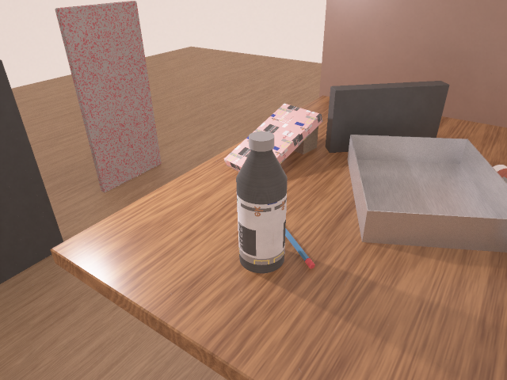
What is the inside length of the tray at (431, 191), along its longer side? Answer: 10.9 in
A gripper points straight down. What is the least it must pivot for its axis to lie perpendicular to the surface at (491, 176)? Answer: 90°
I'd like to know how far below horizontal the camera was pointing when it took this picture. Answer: 31°
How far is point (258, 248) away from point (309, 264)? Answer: 3.1 in
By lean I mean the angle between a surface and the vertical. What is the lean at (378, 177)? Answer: 90°
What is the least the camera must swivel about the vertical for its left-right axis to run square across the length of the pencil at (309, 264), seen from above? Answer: 21°
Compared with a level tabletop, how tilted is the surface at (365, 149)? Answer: 90°
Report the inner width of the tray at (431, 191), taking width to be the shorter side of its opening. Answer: 8.7 in
